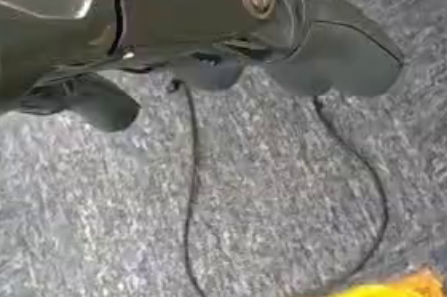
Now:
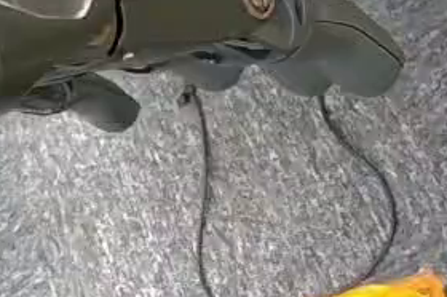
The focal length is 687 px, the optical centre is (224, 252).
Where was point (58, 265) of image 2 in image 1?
[38, 251]
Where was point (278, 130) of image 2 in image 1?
[269, 121]
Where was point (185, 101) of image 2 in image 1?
[174, 88]
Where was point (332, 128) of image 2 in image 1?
[324, 121]
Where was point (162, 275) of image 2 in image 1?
[145, 264]
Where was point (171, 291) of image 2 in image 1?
[155, 280]
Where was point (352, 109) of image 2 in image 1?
[344, 102]
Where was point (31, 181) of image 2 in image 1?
[12, 164]
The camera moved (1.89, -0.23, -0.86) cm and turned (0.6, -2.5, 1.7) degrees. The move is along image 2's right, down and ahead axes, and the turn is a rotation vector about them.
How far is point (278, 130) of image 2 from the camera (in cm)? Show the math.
Same point in image 1: (269, 121)
Lens distortion: small
With the camera's turn undone = (269, 121) rotated by (-0.6, 2.5, -1.7) degrees = (295, 126)
Shift in x = 295 − 278 = 17 px
Pixels from centre = 295 − 224 = 71 px
Depth = (focal length × move right − pixels from centre × move ahead) / shift = (687 × 1.89 − 71 × (-0.86)) / 17 = (1298.43 − (-61.06)) / 17 = 1359.49 / 17 = 80.0 cm
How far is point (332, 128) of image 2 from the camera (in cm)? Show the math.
Same point in image 1: (324, 121)
Lens distortion: small
With the camera's turn undone = (324, 121) rotated by (-0.6, 2.5, -1.7) degrees = (351, 124)
Shift in x = 351 − 332 = 19 px
Pixels from centre = 351 − 224 = 127 px
Depth = (focal length × move right − pixels from centre × move ahead) / shift = (687 × 1.89 − 127 × (-0.86)) / 19 = (1298.43 − (-109.22)) / 19 = 1407.65 / 19 = 74.1 cm
